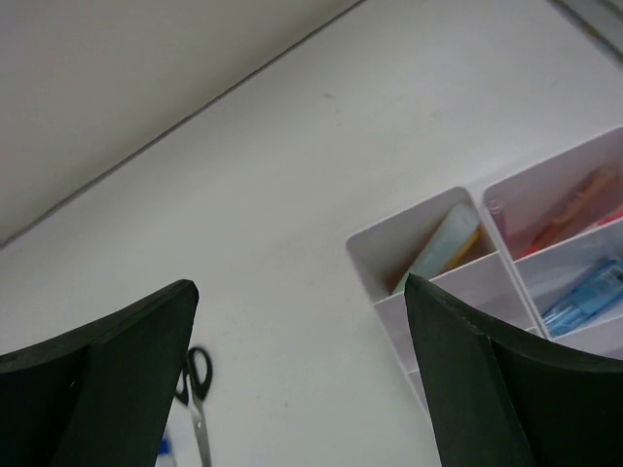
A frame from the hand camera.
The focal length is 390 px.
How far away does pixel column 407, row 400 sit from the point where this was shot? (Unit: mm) 353 mm
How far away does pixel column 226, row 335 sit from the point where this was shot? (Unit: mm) 458 mm
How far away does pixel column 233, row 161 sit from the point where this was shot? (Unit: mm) 545 mm
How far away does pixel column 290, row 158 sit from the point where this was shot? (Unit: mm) 504 mm
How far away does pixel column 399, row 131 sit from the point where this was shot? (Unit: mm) 447 mm
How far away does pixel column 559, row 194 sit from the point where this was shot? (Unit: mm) 280 mm
